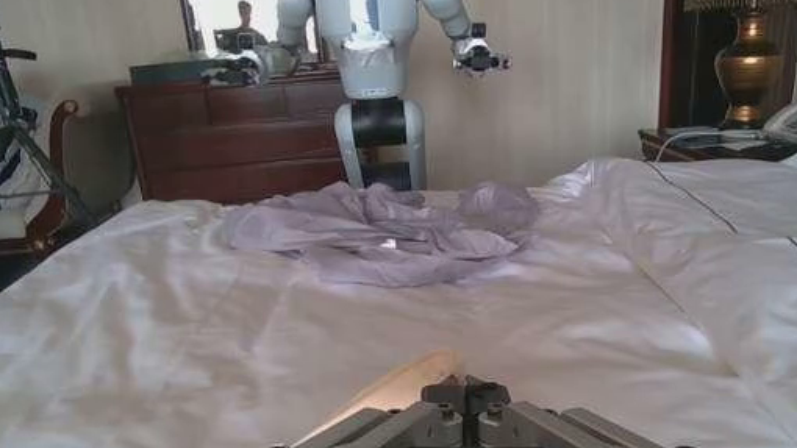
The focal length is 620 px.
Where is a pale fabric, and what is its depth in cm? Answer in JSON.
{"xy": [122, 383], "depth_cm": 68.1}
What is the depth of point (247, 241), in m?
1.144
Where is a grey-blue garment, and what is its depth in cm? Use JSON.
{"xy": [377, 234], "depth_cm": 106.9}
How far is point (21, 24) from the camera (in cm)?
309.4
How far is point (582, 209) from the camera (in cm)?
134.5
